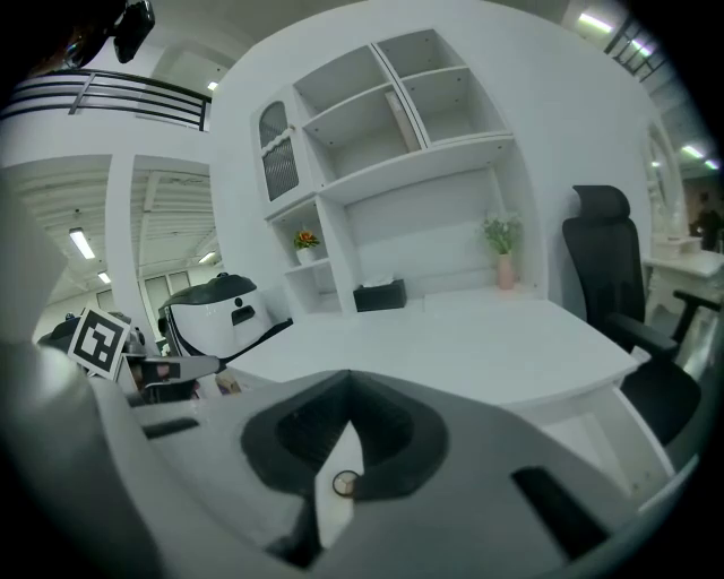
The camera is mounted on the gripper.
> Can you tell me whether point x=351, y=238 or point x=252, y=302 is closer to the camera? Tell me briefly.
Should be point x=351, y=238.
> Who's closer to the camera, point x=493, y=264 or point x=221, y=296? Answer in a sentence.
It's point x=493, y=264.
> Which sits in front relative to the camera, point x=232, y=369 or point x=352, y=165? Tell me briefly.
Going with point x=232, y=369.
> Estimate the true distance between point x=221, y=296 and point x=351, y=238. Answer in a sentence.
That's roughly 73.5 cm.
> Where along the depth axis is point x=344, y=326, counting from the camera? Answer in a sentence.
Point x=344, y=326 sits about 61.3 cm away.
> Point x=493, y=264 to point x=232, y=369, how far? Answer in a sentence.
It's about 106.0 cm.
